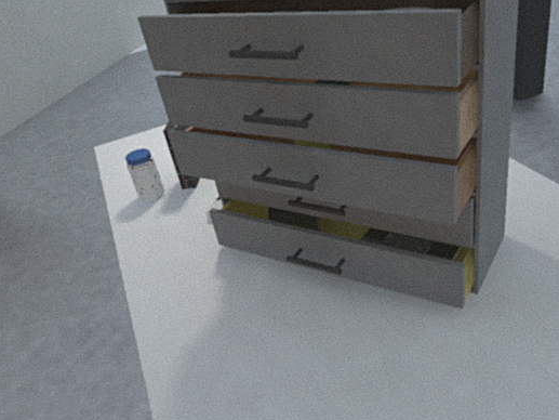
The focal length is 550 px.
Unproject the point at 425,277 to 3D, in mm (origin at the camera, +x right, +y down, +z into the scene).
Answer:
(234, 108, 867)

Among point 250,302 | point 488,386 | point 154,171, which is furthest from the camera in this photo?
point 154,171

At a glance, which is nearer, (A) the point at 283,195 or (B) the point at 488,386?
(B) the point at 488,386

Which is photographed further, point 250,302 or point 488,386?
point 250,302

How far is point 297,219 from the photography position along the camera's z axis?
106.7cm

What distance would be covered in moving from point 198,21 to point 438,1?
0.34m

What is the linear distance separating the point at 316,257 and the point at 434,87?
356 mm

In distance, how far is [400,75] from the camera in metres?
0.67

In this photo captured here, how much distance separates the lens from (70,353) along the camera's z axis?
80.90 inches

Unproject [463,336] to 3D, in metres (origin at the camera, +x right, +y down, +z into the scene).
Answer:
(0.281, 0.193, 0.826)

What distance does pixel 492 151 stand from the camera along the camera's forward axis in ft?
2.63

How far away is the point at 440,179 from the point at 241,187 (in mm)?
447

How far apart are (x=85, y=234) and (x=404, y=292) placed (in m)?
2.19

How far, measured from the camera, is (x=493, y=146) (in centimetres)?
80.4

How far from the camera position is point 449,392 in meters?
0.75

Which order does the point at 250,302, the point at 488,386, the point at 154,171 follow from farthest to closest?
the point at 154,171 > the point at 250,302 > the point at 488,386

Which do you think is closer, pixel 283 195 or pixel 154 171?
pixel 283 195

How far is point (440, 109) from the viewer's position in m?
0.66

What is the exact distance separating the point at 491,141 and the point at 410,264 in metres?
0.23

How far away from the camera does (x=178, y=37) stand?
2.746 ft

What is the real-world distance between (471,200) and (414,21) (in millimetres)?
292

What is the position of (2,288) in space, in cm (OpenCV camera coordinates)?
(-125.1, 35.5, 249.0)

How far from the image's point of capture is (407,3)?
0.79 m
